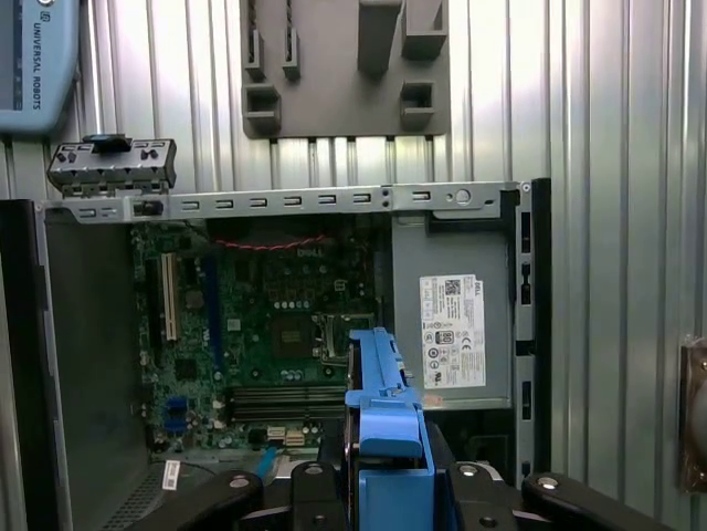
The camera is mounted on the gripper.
### Find the distance between the disk @ (381, 410) and the motherboard @ (277, 321). No need to be exact. Answer in a sentence.
It's about 321 millimeters.

### Find the distance between the surface at (309, 415) and the surface at (632, 33). No need to be exact. Answer in a sentence.
It's about 506 millimeters.

### Find the distance between the surface at (72, 290) and the surface at (107, 512). No need to be exact. Answer in a sentence.
It's about 198 millimeters.

### Find the distance between the surface at (270, 87) and the surface at (43, 261). No need to be exact. Answer in a sentence.
It's about 235 millimeters.

### Tell me how far into the scene the disk @ (381, 410) sits, measured from the camera. No need to be exact. Tell me briefly.
Roughly 131 millimeters from the viewpoint.

### Which has more distance from the camera: the surface at (72, 290) or the motherboard @ (277, 321)? Answer in a sentence.
The motherboard @ (277, 321) is deeper.

### Given 100 millimeters, is the surface at (43, 261) nearer the camera than that? (yes/no)
No.

### Depth to the surface at (252, 319), please. No need to be exact. Answer in a sentence.
It's 442 millimeters away.

